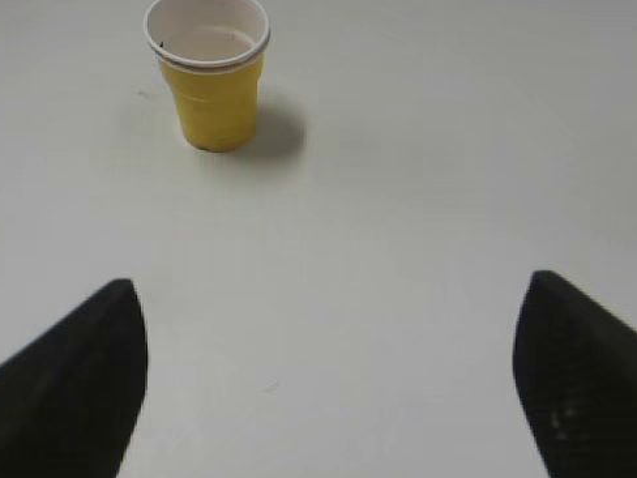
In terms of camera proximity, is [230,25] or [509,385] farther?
[230,25]

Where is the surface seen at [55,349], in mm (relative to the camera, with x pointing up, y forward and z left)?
(-15, 92, 36)

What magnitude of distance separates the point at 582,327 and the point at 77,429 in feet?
0.247

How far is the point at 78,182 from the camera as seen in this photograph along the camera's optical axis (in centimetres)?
39.4

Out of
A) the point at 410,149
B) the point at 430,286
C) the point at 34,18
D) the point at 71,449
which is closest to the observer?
the point at 71,449

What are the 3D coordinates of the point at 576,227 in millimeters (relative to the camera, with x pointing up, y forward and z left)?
(7, 388, -157)

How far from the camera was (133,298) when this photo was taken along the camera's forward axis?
0.113 m

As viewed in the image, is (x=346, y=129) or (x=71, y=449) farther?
(x=346, y=129)

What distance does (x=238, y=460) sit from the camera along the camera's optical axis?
0.308 m

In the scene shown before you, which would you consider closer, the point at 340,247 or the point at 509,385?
the point at 509,385

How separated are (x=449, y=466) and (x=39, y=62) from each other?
374mm

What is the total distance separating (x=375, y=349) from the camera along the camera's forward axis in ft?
1.114

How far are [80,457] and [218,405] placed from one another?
0.233 metres

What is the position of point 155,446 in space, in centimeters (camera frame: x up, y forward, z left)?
(-9.6, 31.0, 7.5)

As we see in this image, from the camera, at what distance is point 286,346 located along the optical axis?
1.112 ft

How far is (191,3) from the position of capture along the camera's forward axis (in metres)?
0.379

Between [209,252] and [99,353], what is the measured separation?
272mm

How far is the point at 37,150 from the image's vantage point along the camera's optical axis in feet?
1.333

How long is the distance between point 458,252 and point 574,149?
123 millimetres

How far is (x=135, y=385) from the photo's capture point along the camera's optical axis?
116 mm

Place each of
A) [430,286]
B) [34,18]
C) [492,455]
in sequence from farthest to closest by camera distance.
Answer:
[34,18] > [430,286] > [492,455]

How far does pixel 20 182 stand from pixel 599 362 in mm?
375

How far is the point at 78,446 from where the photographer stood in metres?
0.093
